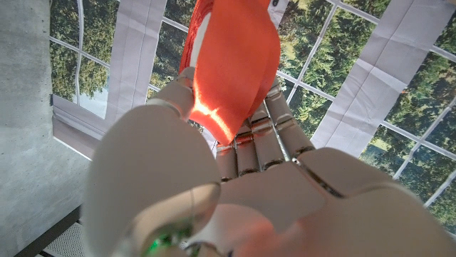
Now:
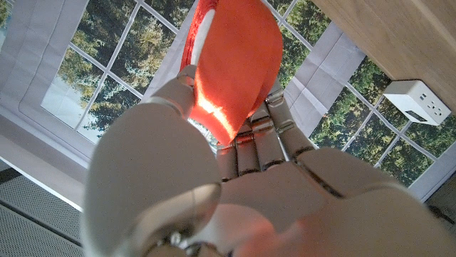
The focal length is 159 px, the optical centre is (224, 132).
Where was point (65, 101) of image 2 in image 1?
hidden
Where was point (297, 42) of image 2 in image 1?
[358, 20]
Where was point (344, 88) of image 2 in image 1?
[429, 53]
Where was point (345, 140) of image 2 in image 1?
[435, 114]
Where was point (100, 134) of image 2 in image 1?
hidden
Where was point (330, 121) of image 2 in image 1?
[411, 96]
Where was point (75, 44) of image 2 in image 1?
[152, 85]
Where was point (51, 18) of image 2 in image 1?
[134, 70]
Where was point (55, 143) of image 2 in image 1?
hidden
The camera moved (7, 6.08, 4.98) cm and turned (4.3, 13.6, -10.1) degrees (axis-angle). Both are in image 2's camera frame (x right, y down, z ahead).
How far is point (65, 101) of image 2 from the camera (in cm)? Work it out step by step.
Match in image 1: hidden, so can't triangulate
Depth ≈ 47.2 cm
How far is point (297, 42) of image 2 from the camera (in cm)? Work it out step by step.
Match in image 1: (358, 20)
Lens distortion: small, but non-square pixels can throw off triangulation
Depth ≈ 45.8 cm
